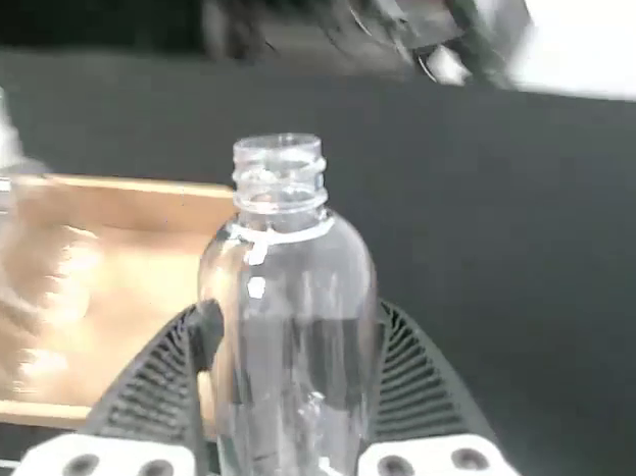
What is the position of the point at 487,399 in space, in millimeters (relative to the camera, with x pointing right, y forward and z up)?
(107, 297, -102)

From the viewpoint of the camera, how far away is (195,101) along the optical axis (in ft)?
1.378

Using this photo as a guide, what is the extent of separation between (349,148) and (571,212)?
0.179 metres

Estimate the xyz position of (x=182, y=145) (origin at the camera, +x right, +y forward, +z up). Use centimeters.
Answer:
(-11.7, 39.6, 8.0)

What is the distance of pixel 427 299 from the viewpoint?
0.329 m

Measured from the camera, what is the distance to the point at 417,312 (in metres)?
0.324

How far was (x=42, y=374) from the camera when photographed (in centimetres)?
30.1

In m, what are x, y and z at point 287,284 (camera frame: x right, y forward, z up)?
(-0.007, 0.107, -0.011)

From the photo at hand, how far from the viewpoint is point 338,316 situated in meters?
0.109

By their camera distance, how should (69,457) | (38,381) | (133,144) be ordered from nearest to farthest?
(69,457) < (38,381) < (133,144)

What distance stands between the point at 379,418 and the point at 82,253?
0.314 metres

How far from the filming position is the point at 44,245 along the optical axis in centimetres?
32.5

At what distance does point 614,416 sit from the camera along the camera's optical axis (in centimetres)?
29.3

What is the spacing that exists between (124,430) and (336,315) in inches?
1.96

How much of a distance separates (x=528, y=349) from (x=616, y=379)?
0.056m

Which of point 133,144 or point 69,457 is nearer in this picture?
point 69,457

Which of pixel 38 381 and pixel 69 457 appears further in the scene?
pixel 38 381

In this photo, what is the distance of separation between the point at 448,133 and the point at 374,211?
104mm

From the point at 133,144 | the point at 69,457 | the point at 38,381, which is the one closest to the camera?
the point at 69,457

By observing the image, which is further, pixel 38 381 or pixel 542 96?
pixel 542 96

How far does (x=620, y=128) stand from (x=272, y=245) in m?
0.406

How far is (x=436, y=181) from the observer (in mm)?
376

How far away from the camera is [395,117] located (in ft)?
1.341
